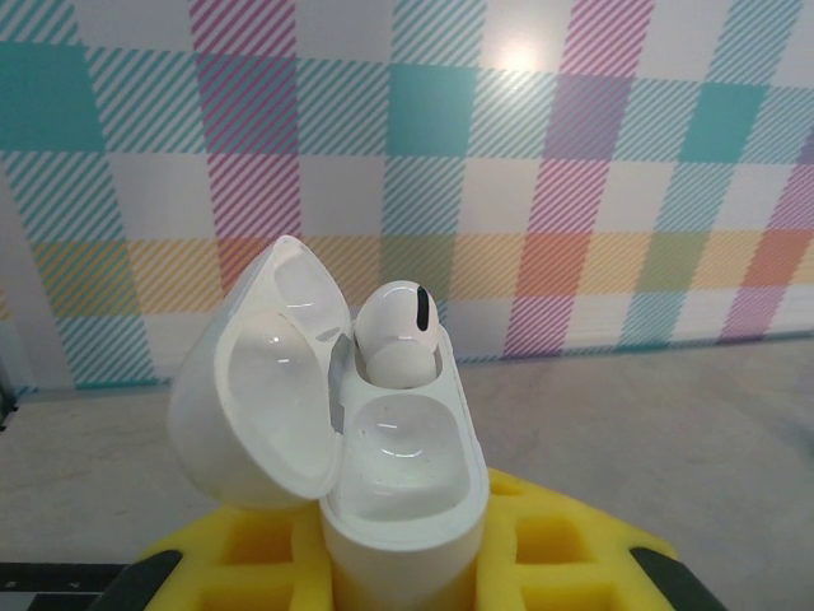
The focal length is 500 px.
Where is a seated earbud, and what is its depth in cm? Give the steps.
Pixel: (397, 321)
Edges: (355, 335), (438, 335)
Size in pixels = 438 − 355 = 83 px
Actual size ≈ 1.5 cm
Depth = focal length × actual size ÷ size in pixels = 500 × 1.5 ÷ 83 = 9.0 cm
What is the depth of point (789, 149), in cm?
61.2
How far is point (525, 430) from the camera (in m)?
0.544
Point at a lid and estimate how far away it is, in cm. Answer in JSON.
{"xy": [256, 413], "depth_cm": 5.8}
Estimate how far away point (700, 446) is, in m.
0.540
